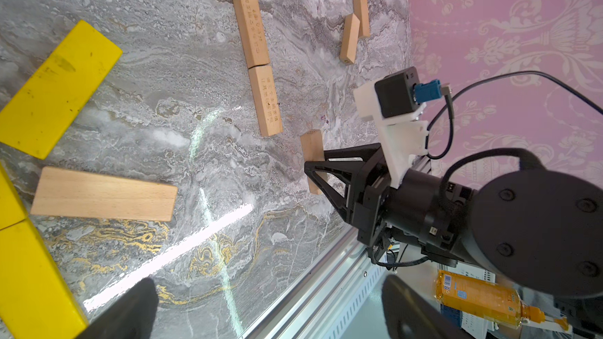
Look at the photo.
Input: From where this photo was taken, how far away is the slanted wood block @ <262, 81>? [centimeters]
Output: 27 cm
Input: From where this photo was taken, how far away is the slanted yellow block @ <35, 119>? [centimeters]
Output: 15 cm
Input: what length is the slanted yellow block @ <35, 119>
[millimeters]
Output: 89 mm
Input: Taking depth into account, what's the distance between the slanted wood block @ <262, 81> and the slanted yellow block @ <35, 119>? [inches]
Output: 8 in
